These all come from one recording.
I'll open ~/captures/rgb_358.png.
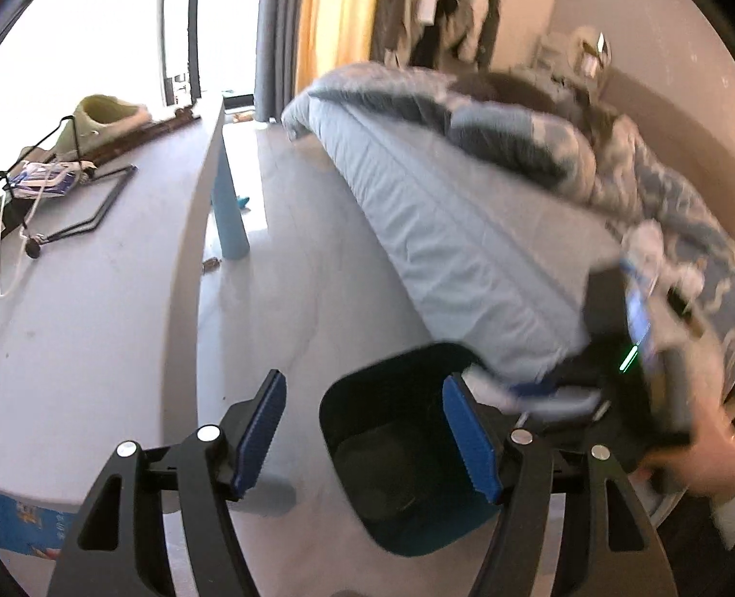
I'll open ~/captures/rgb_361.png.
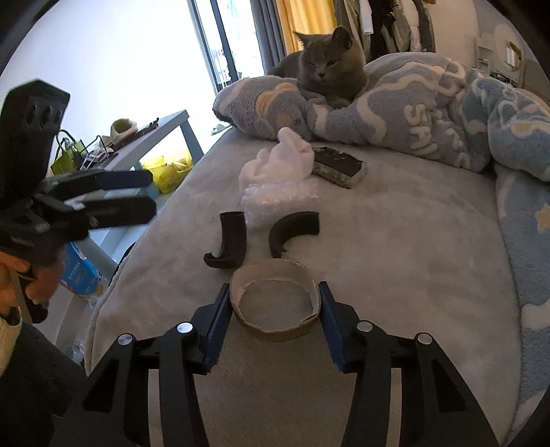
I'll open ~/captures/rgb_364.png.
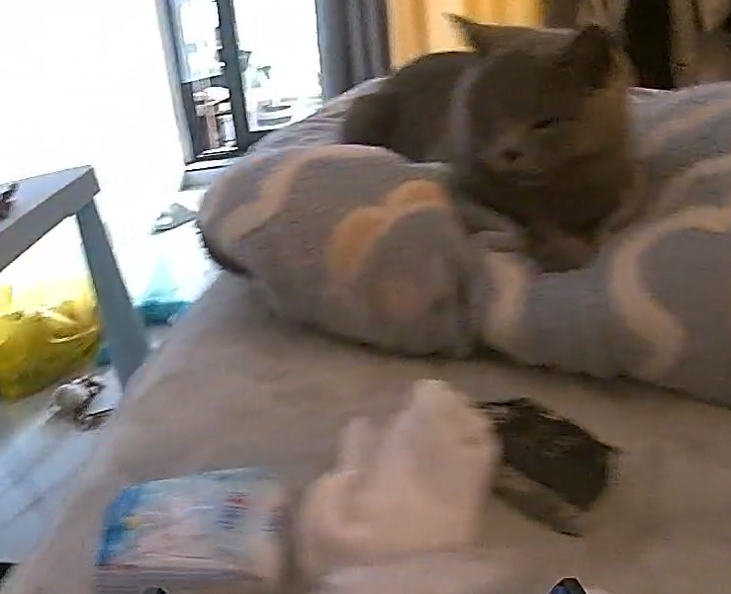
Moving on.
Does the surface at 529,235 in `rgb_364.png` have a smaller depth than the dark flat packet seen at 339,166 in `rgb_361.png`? No.
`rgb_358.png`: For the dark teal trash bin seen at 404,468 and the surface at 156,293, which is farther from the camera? The dark teal trash bin seen at 404,468.
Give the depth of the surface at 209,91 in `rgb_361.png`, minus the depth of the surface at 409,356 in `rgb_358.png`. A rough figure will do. 1.49 metres.
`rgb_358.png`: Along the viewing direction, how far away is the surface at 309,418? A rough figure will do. Approx. 0.55 metres.
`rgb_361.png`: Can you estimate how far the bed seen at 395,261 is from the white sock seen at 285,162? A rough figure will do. Approx. 0.12 metres.
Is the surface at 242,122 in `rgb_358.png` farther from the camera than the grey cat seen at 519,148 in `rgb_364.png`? Yes.
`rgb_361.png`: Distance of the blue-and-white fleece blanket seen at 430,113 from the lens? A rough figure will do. Approx. 0.21 metres.
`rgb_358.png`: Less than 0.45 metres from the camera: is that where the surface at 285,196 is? No.
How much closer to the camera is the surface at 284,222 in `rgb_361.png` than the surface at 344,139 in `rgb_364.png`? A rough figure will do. 0.36 metres.
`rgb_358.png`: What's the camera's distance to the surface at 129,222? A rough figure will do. Approx. 0.19 metres.
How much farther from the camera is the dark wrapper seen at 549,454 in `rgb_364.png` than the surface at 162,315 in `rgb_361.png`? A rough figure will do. 0.11 metres.
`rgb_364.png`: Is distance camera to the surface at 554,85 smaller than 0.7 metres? Yes.
